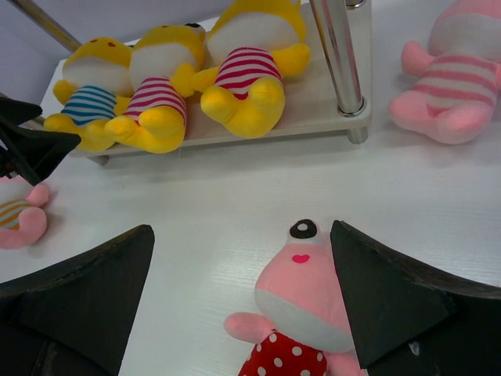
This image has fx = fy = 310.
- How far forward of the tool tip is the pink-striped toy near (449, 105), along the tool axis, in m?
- It's 0.169 m.
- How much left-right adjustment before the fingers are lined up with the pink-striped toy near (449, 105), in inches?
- Maybe 7.7 in right.
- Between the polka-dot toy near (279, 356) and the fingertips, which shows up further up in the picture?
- In the picture, the fingertips appear further up.
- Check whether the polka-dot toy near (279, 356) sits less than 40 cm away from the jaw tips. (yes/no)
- Yes.
